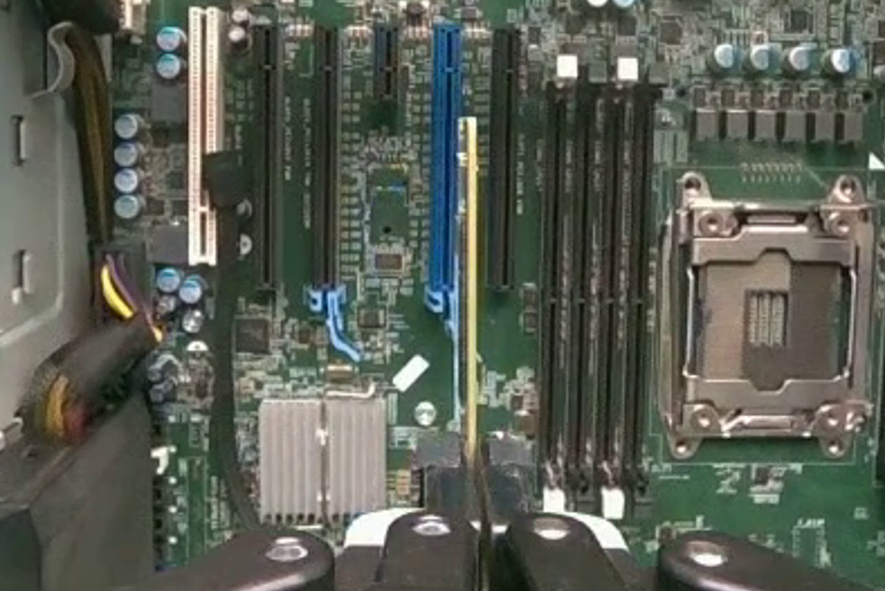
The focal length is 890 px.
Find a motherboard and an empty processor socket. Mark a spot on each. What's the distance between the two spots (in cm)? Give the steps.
Motherboard: pixel (362, 34), depth ~ 30.7 cm
Empty processor socket: pixel (769, 306), depth ~ 31.4 cm
Difference in the image plane ~ 17.3 cm
Depth difference = 31.4 - 30.7 = 0.7 cm
Total distance = sqrt(difference in the image plane**2 + depth difference**2) = sqrt(17.3**2 + 0.7**2) = 17.3 cm
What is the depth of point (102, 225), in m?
0.30
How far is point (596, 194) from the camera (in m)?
0.31
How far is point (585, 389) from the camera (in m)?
0.31
